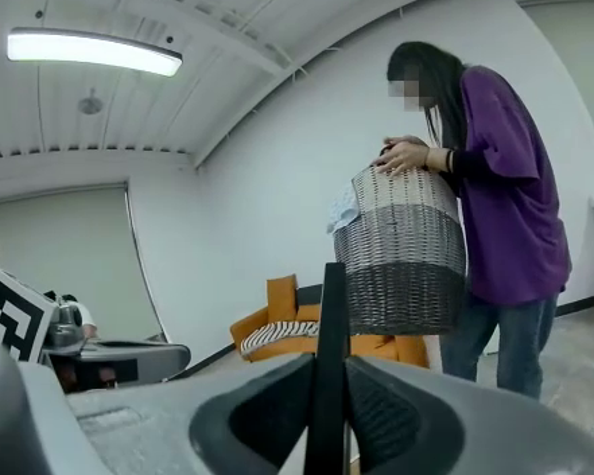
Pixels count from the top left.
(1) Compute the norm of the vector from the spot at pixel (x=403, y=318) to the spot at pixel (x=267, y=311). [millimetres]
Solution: ~2046 mm.
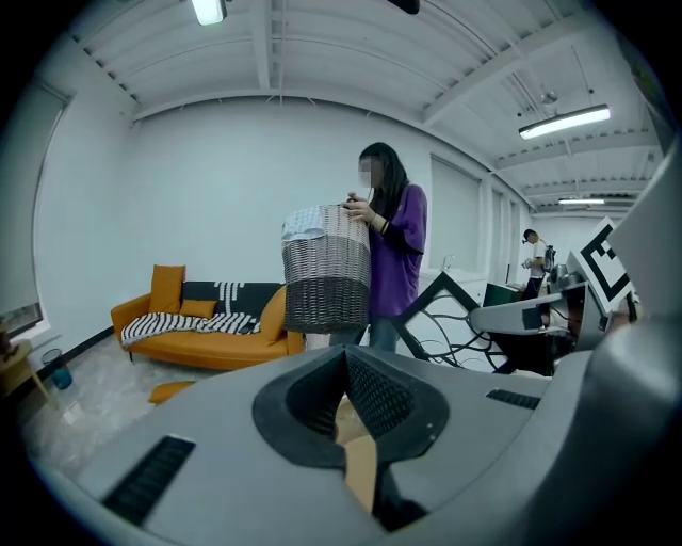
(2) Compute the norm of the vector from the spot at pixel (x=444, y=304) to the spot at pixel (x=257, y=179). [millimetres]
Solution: ~1818 mm.
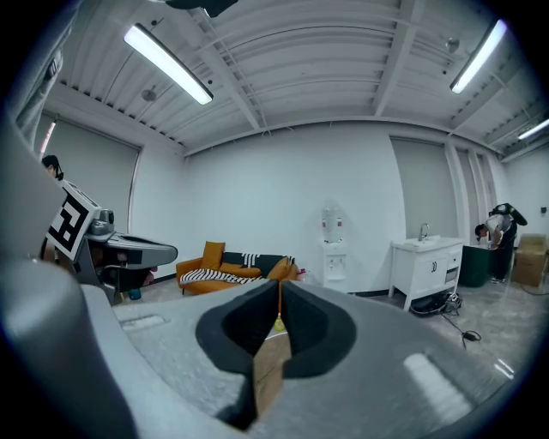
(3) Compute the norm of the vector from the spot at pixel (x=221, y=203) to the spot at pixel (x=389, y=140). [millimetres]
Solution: ~3114 mm.
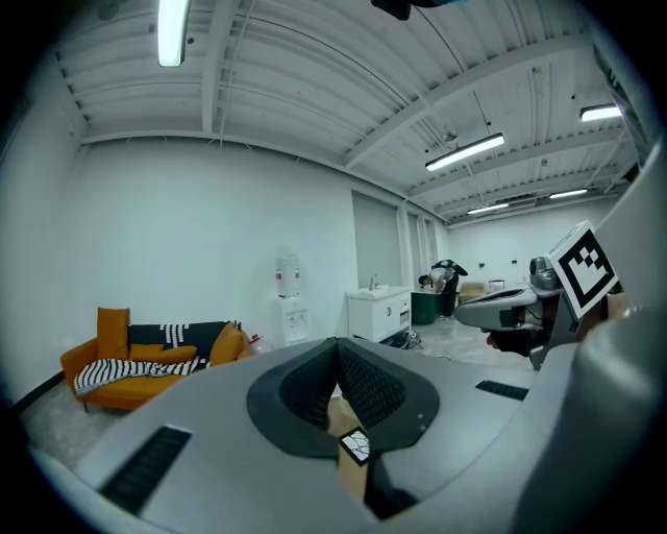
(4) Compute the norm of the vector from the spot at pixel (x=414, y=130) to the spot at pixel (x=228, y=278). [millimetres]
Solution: ~2963 mm.
